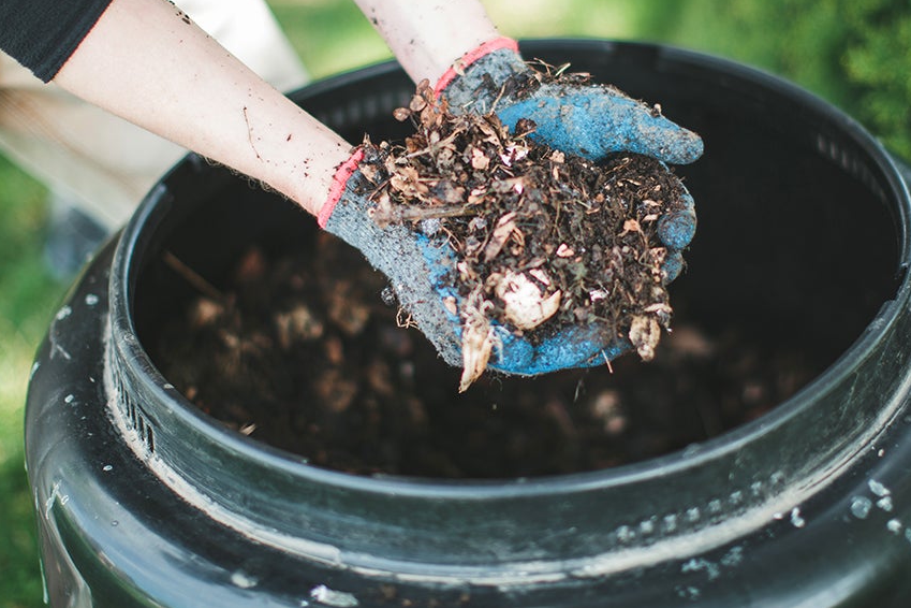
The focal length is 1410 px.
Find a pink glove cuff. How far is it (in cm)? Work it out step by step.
Pixel: (473, 58)
Edge pixels: (434, 85), (513, 39)
Apparent size = √((513 - 434)² + (85 - 39)²) = 91 px
Physical size ≈ 6.5 cm
Distance = focal length · physical size / apparent size = 1410 · 6.5 / 91 = 100.7 cm
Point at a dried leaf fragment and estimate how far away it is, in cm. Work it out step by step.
Pixel: (474, 341)
Edge pixels: (467, 389), (479, 294)
Apparent size = √((479 - 467)² + (389 - 294)²) = 96 px
Physical size ≈ 5.8 cm
Distance = focal length · physical size / apparent size = 1410 · 5.8 / 96 = 85.2 cm
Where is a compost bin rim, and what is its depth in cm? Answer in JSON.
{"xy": [540, 483], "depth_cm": 74.8}
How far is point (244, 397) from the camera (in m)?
1.153
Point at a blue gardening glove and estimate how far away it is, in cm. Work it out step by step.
Pixel: (436, 294)
Edge pixels: (327, 201), (598, 364)
Apparent size = √((598 - 327)² + (364 - 201)²) = 316 px
Physical size ≈ 20.0 cm
Distance = focal length · physical size / apparent size = 1410 · 20.0 / 316 = 89.2 cm
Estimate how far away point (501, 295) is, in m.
0.865
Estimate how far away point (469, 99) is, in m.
0.996
